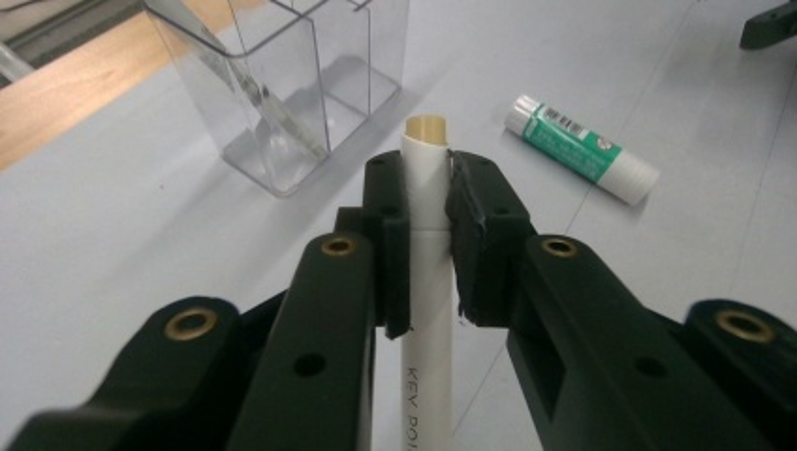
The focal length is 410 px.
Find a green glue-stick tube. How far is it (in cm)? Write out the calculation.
Pixel: (615, 170)
Edges: (514, 108), (649, 190)
Size in pixels = √((649 - 514)² + (190 - 108)²) = 158 px
True size ≈ 9.4 cm
Depth = focal length · true size / size in pixels = 410 · 9.4 / 158 = 24.4 cm
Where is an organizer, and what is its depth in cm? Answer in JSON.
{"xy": [288, 64], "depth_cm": 18.1}
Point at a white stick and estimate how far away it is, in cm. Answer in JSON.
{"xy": [423, 149], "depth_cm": 10.6}
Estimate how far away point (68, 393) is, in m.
0.186
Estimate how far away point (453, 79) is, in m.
0.303
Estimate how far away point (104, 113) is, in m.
0.271
